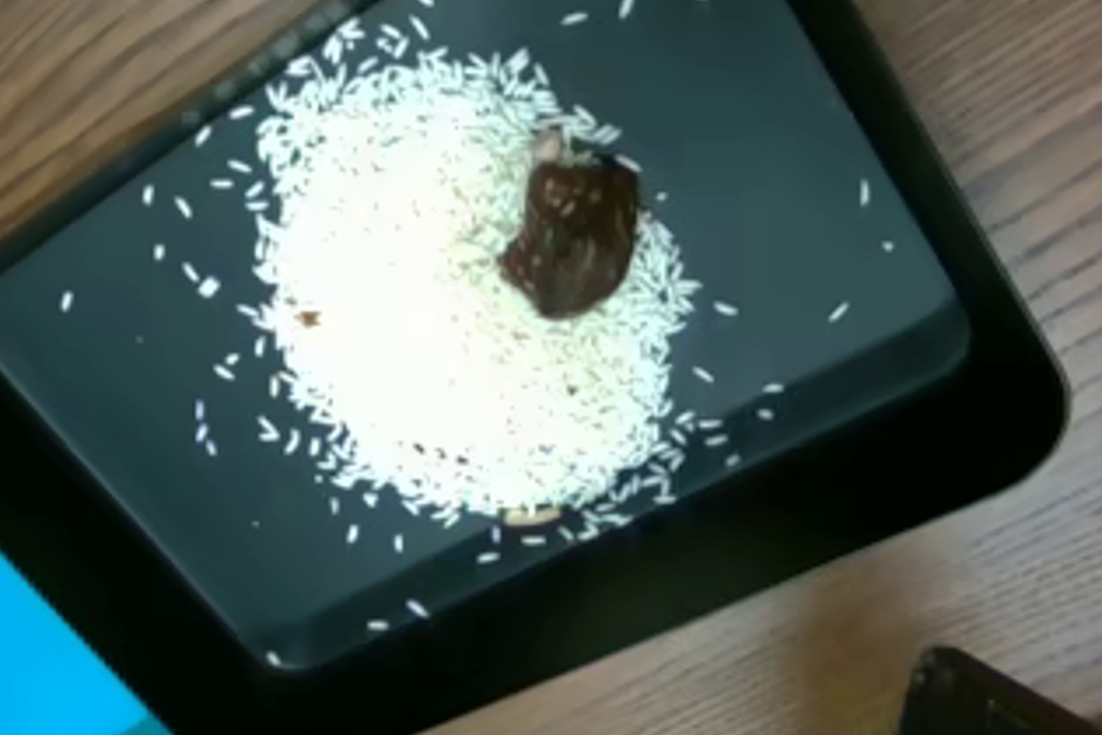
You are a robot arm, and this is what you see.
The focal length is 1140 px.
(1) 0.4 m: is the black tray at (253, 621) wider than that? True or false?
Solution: false
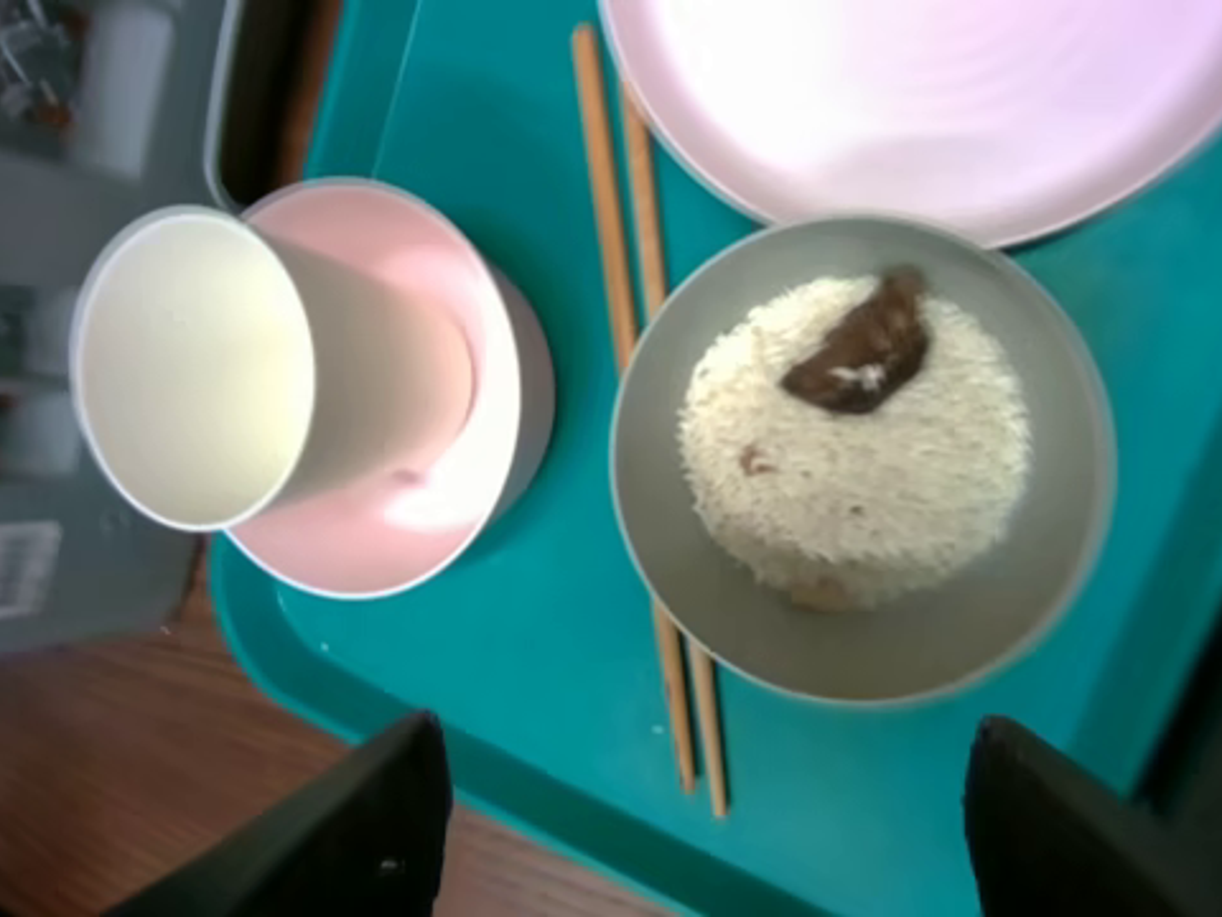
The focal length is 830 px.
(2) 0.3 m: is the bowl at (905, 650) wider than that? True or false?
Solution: false
